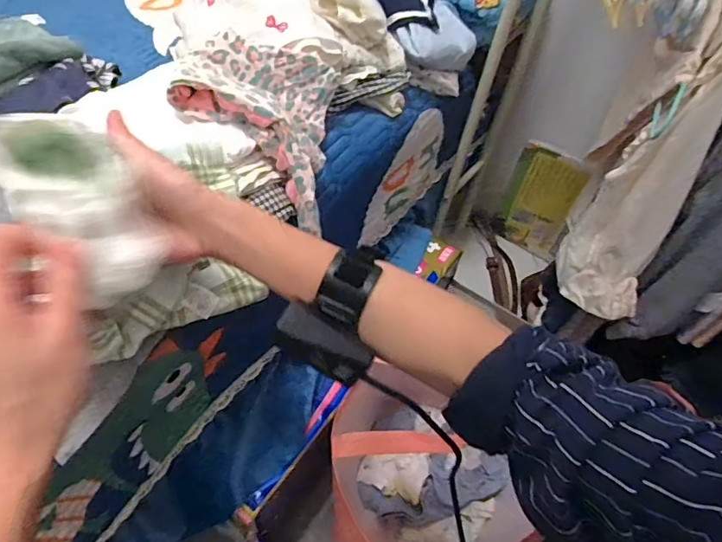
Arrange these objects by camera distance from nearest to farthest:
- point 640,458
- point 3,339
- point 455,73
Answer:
point 3,339 → point 640,458 → point 455,73

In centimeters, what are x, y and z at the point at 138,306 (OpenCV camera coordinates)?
(-18.1, 2.9, 39.2)

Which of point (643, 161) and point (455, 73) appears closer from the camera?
point (643, 161)

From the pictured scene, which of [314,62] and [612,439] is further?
[314,62]

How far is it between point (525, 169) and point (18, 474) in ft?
3.390

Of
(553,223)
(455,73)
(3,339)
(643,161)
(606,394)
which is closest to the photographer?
(3,339)

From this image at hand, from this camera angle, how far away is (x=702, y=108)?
497mm

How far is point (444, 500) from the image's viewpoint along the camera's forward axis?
30.59 inches

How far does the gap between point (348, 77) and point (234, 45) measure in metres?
0.151

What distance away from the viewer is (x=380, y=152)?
2.315ft

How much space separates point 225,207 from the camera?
0.354 meters

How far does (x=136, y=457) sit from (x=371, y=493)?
44.0 centimetres

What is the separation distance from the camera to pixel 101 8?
2.527ft

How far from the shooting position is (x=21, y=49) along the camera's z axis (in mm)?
525

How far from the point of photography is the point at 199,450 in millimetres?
635

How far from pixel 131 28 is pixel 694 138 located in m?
0.755

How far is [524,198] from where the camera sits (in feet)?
3.650

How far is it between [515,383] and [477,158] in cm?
75.5

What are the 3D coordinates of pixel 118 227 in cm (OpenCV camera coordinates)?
(-14.3, -2.6, 28.5)

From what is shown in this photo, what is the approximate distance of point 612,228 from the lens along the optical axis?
24.82 inches

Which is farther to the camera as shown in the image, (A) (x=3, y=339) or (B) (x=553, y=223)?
(B) (x=553, y=223)

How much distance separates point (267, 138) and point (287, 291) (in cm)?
22.0

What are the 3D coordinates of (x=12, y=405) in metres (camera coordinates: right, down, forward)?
(-0.167, 0.064, 0.227)
